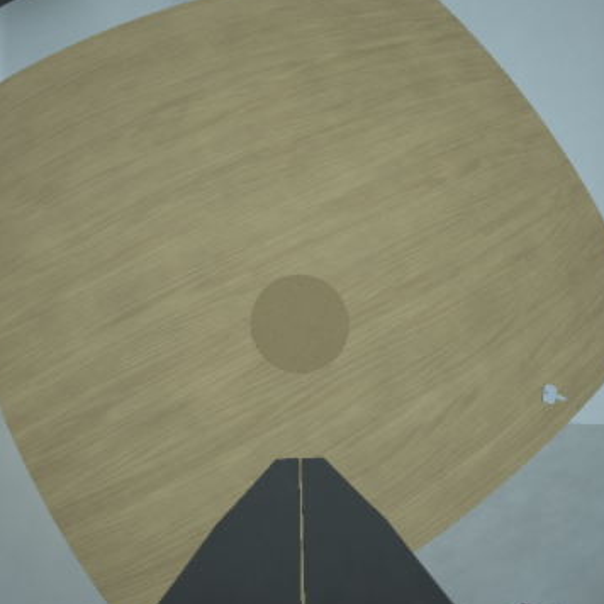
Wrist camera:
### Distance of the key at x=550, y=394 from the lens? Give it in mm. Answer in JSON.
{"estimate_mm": 457}

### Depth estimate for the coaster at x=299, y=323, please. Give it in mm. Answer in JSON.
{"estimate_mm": 421}

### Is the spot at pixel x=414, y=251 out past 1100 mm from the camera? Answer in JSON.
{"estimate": false}

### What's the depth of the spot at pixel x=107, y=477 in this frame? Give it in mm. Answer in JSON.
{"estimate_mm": 358}

